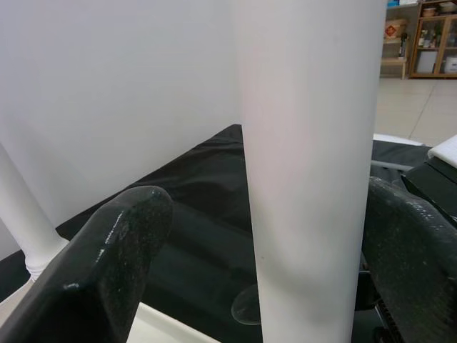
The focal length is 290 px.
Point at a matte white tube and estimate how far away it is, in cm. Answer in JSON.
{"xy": [310, 53], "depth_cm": 5.9}
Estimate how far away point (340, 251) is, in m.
0.08
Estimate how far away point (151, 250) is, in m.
0.08
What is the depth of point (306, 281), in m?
0.08
